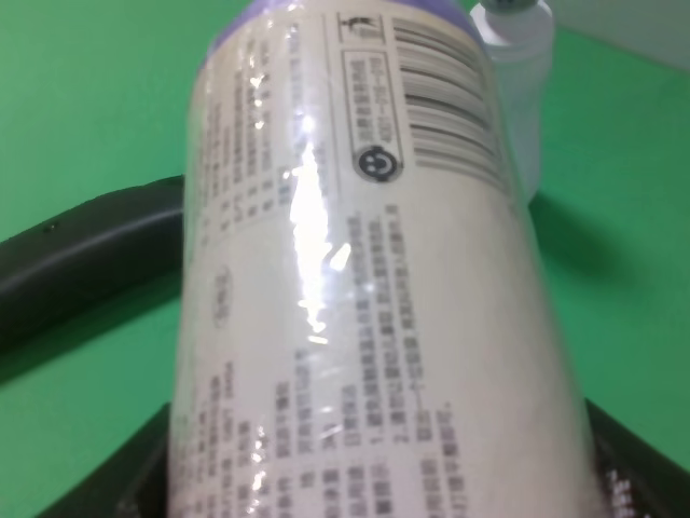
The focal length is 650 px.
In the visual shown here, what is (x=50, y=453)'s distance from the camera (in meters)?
0.324

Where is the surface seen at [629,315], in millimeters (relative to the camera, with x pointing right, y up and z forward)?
(153, -30, 360)

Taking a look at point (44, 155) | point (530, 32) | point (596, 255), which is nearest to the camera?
point (530, 32)

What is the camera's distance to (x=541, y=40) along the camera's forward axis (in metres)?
0.317

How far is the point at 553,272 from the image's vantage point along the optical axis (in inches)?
15.00

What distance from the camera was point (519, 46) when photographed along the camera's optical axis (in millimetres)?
316

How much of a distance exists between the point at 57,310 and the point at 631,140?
0.367 meters

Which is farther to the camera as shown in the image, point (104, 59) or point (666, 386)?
point (104, 59)

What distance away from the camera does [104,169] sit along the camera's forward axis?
17.83 inches

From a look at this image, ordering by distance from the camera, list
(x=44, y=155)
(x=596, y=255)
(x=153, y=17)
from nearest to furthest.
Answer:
(x=596, y=255) → (x=44, y=155) → (x=153, y=17)

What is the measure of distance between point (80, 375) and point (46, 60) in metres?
0.310

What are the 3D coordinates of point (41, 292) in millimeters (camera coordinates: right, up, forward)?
(-158, -17, 343)

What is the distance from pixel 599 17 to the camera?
1.584 ft

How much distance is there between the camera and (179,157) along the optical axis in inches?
17.83

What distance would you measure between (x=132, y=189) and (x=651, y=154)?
0.323m

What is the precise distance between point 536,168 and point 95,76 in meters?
0.347

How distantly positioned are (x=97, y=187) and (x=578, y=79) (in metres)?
0.346

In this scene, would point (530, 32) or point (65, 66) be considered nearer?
point (530, 32)

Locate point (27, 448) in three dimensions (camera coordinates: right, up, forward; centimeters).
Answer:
(-15.8, -9.2, 32.7)

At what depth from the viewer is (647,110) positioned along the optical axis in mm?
453

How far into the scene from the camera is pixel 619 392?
0.333 metres

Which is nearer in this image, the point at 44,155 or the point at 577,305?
the point at 577,305

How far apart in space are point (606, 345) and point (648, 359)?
0.021 metres
